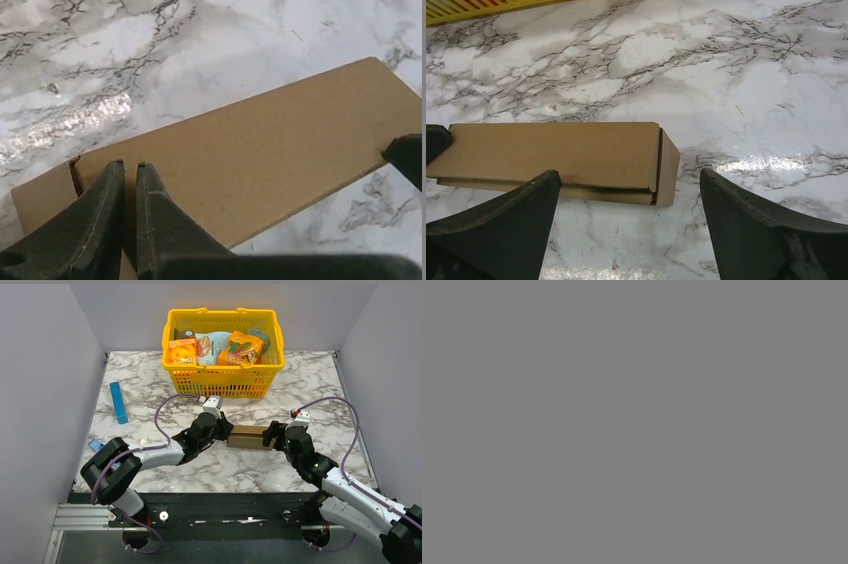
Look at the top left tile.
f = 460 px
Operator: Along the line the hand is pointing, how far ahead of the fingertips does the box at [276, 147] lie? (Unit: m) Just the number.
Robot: 0.025
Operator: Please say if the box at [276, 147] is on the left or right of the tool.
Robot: right
